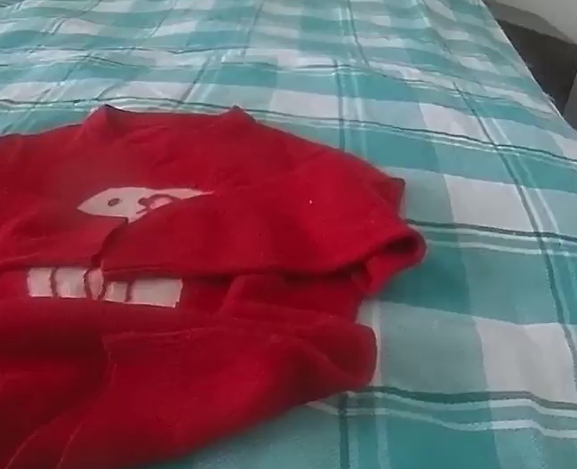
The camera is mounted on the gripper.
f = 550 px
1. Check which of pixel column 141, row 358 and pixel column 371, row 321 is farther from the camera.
pixel column 371, row 321
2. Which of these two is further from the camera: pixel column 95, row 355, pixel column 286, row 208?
pixel column 286, row 208
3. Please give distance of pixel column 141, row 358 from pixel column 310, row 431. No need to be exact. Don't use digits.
ten centimetres
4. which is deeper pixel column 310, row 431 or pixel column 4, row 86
pixel column 4, row 86
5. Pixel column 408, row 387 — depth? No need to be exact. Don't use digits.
thirty-three centimetres
